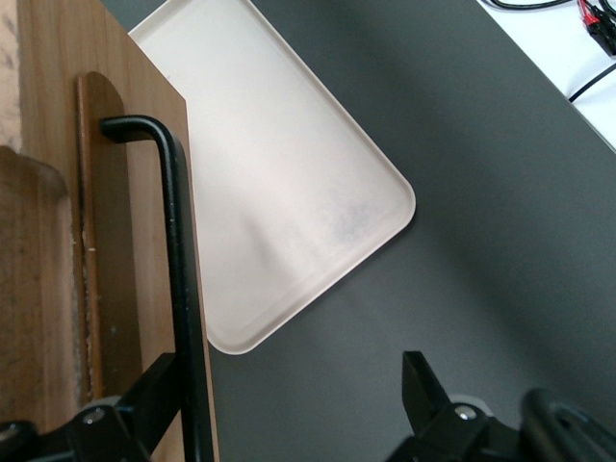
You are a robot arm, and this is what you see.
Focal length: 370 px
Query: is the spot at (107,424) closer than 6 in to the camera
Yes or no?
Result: yes
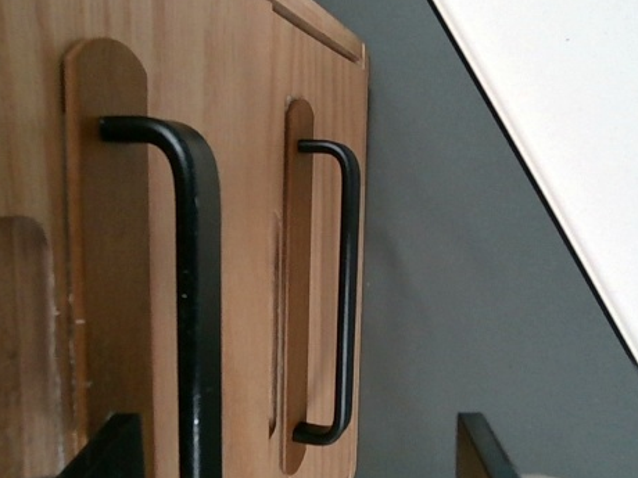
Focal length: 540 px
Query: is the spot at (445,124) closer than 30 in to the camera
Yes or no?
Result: yes
